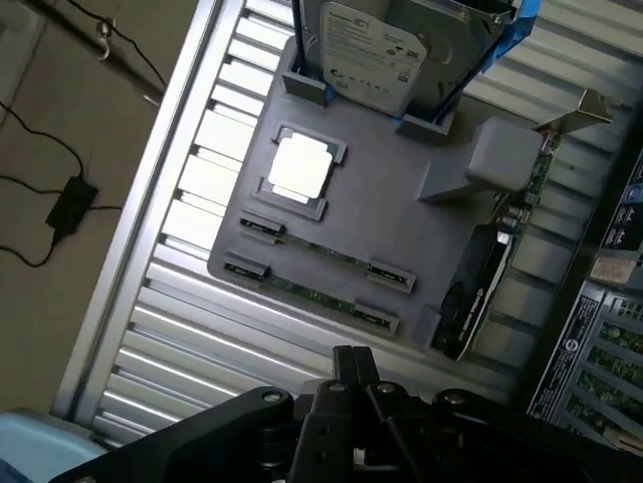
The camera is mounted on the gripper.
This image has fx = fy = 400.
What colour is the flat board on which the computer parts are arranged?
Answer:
Dark grey.
Which object, the grey holder at (470, 169) or the square processor chip at (299, 167), has more distance to the camera? Reply in plain English.
Answer:
Between the grey holder at (470, 169) and the square processor chip at (299, 167), the more distant from the lens is the square processor chip.
How far does the camera sit from the spot at pixel (253, 93)? A rough figure will do. Reply in plain English.
Answer:
Looking through the camera, the spot at pixel (253, 93) is about 33 cm away.
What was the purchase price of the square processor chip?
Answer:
The photo does not show what the processor chip cost, so its price cannot be determined.
Please give distance of the silver hard drive at (377, 50) from the grey holder at (470, 169). A rough figure will do. Reply in plain English.
Answer:
The direct distance between the silver hard drive at (377, 50) and the grey holder at (470, 169) works out to 9 cm.
How far away does the silver hard drive at (377, 50) sit from the point where this was shot? A rough figure will do. Reply in plain English.
Answer:
The depth of the silver hard drive at (377, 50) is 22 cm.
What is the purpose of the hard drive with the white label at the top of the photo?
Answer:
It is normally used for storing digital data.
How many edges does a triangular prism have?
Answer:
A triangular prism has nine edges.
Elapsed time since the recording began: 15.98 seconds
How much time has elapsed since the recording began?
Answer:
15.98 seconds.
